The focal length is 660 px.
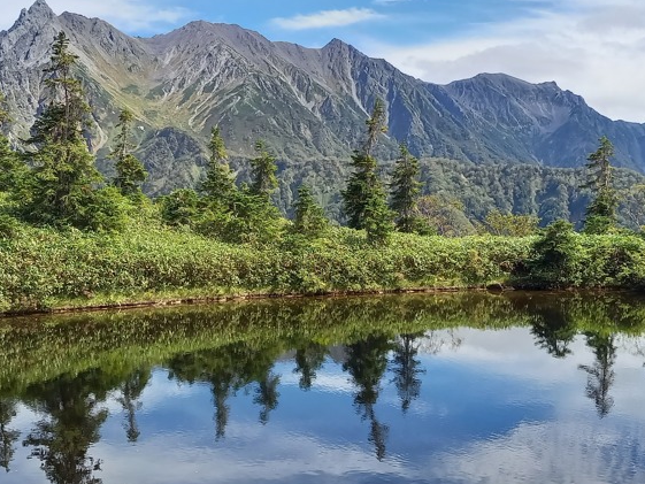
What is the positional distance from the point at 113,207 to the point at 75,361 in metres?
14.7

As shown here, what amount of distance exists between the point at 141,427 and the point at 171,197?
29737 mm

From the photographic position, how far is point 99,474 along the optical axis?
14.0 metres

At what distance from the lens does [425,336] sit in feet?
94.7

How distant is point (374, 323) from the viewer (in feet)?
103

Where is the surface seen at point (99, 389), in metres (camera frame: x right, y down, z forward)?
(-6.87, 4.53, 20.17)

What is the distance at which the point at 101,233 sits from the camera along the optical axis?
1391 inches

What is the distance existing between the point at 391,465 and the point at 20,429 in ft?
31.0

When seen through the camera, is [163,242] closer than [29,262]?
No

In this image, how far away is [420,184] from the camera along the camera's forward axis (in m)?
52.5

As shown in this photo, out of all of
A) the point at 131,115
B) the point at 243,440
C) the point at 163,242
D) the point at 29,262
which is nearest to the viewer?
the point at 243,440

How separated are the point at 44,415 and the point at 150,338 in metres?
9.71

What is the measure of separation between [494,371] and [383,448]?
880 cm

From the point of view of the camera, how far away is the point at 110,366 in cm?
2286

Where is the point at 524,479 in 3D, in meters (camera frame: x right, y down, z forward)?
(4.30, 5.06, 13.93)

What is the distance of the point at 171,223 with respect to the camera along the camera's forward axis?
4177cm

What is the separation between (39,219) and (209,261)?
30.7ft

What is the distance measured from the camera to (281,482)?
13802mm

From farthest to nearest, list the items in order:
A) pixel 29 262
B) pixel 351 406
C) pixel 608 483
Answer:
pixel 29 262, pixel 351 406, pixel 608 483

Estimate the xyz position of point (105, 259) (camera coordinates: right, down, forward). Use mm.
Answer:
(-11015, 878, 33272)

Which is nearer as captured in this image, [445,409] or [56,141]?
[445,409]

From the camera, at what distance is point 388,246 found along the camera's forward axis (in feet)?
140

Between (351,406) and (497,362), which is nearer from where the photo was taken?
(351,406)
